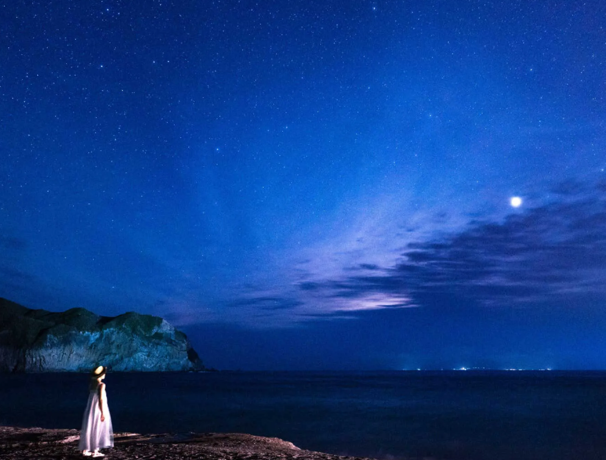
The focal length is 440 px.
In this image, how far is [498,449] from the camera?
25518mm

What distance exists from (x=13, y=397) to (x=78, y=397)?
24.4 ft

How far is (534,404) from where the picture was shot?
5627 cm

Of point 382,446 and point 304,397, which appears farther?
point 304,397

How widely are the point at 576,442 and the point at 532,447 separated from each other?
4259 millimetres

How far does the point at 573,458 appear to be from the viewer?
2388 cm

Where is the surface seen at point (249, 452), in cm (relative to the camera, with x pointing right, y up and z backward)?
(-178, -717, -1450)

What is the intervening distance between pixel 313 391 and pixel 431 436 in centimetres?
5338

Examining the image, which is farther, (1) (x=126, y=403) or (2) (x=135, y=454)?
(1) (x=126, y=403)

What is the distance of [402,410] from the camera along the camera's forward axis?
153ft

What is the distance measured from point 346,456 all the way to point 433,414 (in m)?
28.7

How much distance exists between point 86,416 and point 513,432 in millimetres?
29563

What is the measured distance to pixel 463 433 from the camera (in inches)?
1216

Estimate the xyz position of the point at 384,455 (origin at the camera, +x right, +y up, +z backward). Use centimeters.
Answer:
(375, -1067, -2188)

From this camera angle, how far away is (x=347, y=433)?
29382 mm

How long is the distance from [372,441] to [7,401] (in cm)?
4158

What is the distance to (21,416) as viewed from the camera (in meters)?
33.2

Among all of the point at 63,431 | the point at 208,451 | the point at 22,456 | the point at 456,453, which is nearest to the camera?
the point at 22,456

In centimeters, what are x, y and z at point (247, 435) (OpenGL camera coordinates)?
(-281, -999, -2190)

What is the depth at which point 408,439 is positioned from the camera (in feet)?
91.0

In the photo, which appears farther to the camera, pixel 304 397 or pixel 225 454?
pixel 304 397

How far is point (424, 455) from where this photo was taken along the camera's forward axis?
882 inches

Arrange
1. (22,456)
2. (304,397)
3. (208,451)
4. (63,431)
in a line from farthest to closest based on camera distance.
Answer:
1. (304,397)
2. (63,431)
3. (208,451)
4. (22,456)
